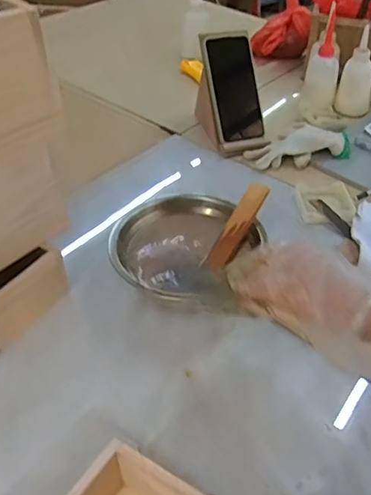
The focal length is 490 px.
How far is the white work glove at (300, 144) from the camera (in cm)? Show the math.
Edges: (249, 162), (344, 133)
Real size across the view ≈ 16.2 cm
Size in pixels = √((344 - 249)² + (162 - 133)²) = 99 px
Depth = focal length · real size / size in pixels = 490 · 16.2 / 99 = 80.2 cm
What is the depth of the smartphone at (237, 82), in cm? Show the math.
Edges: (223, 34), (242, 141)
Real size across the view ≈ 17.4 cm
Size in pixels = √((242 - 223)² + (141 - 34)²) = 109 px
Depth = focal length · real size / size in pixels = 490 · 17.4 / 109 = 78.2 cm
